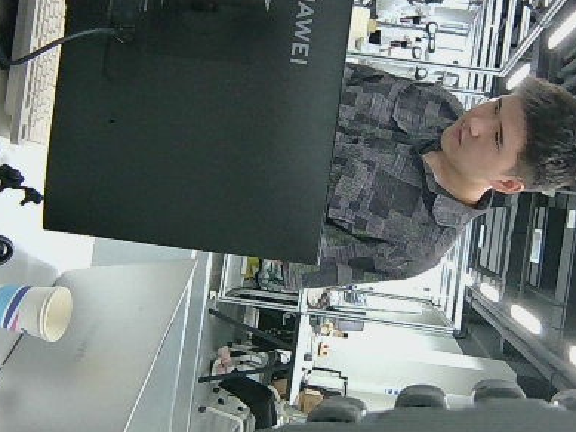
[INFO] point 213,77 depth value: 770 millimetres
[INFO] lens-to-point 471,123 distance: 1090 millimetres
[INFO] point 538,133 camera range: 1015 millimetres
[INFO] point 530,407 observed depth: 107 millimetres
[INFO] line length point 530,407 to point 213,77: 697 millimetres
